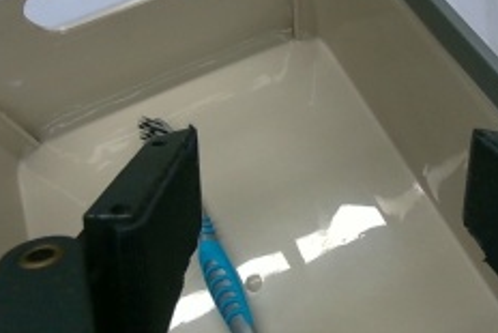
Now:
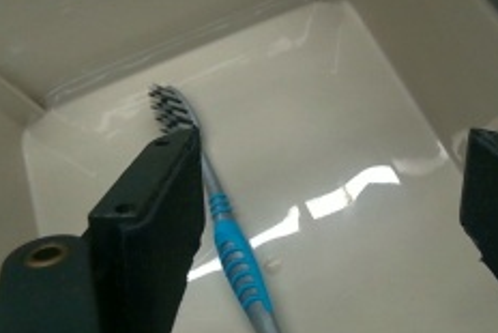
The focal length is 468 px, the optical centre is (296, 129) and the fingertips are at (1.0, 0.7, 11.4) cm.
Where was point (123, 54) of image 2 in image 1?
[114, 91]
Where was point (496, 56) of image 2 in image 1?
[449, 91]
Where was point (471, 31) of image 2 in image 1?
[426, 68]
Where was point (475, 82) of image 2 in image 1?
[436, 117]
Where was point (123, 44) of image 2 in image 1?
[114, 81]
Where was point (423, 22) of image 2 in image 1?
[387, 60]
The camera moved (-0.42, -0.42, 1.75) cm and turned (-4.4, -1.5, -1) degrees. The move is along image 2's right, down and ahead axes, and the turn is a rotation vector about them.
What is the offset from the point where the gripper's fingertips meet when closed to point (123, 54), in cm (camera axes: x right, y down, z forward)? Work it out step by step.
Match in image 1: (114, 91)
Lens distortion: small
Corrected for the turn = (114, 91) rotated by (4.4, 1.5, 1) degrees = (127, 52)
Disparity in x = 127 - 123 = 4 px, too small to triangulate
Estimated depth: about 22.6 cm
Right of the camera = (x - centre x) * depth / focal length = (123 - 296) * 22.6 / 468 = -8.4 cm
Down from the camera = (y - centre y) * depth / focal length = (54 - 129) * 22.6 / 468 = -3.6 cm
From the fingertips = (right, down, depth) - fingertips = (-8.4, -3.6, 22.6) - (1.0, 0.7, 11.4) = (-9.4, -4.3, 11.2) cm
Is that point where the fingertips would close? no
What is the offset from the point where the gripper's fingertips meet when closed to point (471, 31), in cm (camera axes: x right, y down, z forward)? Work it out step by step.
Match in image 1: (426, 68)
Lens distortion: small
Corrected for the turn = (426, 68) rotated by (4.4, 1.5, 1) degrees = (442, 33)
Disparity in x = 442 - 471 = -29 px
Pixels from centre = 442 - 296 = 146 px
Depth = (focal length * move right - pixels from centre * move ahead) / disparity = (468 * (-0.42) - 146 * 1.75) / (-29) = (-196.56 - 255.5) / (-29) = -452.06 / (-29) = 15.6 cm
Right of the camera = (x - centre x) * depth / focal length = (471 - 296) * 15.6 / 468 = 5.8 cm
Down from the camera = (y - centre y) * depth / focal length = (31 - 129) * 15.6 / 468 = -3.3 cm
From the fingertips = (right, down, depth) - fingertips = (5.8, -3.3, 15.6) - (1.0, 0.7, 11.4) = (4.8, -4.0, 4.2) cm
Is that point where the fingertips would close? no
